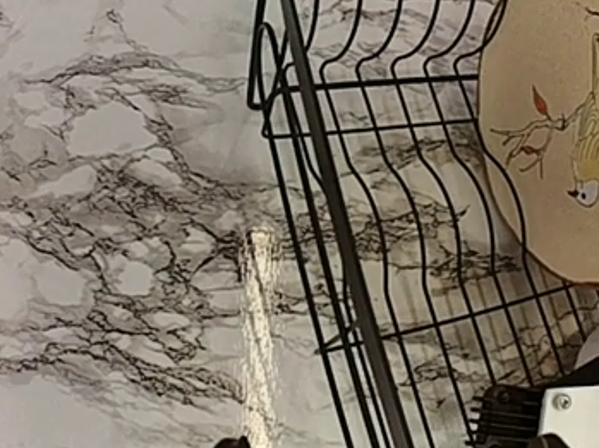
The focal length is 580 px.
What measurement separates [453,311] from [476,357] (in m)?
0.03

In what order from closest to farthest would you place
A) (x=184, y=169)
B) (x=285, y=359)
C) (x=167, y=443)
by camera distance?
1. (x=167, y=443)
2. (x=285, y=359)
3. (x=184, y=169)

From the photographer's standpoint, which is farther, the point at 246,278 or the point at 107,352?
the point at 246,278

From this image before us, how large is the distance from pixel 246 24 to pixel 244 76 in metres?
0.05

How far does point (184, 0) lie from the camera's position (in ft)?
1.34

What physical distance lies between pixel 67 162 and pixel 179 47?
0.377 feet

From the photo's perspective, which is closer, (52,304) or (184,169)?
(52,304)

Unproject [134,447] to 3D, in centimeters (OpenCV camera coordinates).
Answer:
(-9.3, 12.3, 29.9)

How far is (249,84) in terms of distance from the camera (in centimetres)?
37.4

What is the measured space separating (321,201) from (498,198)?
0.414 feet

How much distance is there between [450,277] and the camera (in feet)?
1.22

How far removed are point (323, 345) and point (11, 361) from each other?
0.601 ft

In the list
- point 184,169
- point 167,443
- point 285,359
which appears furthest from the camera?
point 184,169

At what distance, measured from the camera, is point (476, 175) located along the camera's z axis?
1.332 feet

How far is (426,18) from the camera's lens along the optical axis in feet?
1.48

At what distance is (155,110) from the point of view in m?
0.37

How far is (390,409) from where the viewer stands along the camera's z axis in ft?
0.62

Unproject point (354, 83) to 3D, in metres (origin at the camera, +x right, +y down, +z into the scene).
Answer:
(0.037, -0.097, 0.390)

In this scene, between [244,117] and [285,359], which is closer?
[285,359]

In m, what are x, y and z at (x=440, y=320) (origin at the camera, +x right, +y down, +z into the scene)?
(0.089, 0.062, 0.360)

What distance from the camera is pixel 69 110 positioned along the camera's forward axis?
0.36 metres

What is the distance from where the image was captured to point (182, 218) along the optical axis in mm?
351

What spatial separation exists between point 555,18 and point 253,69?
189 mm
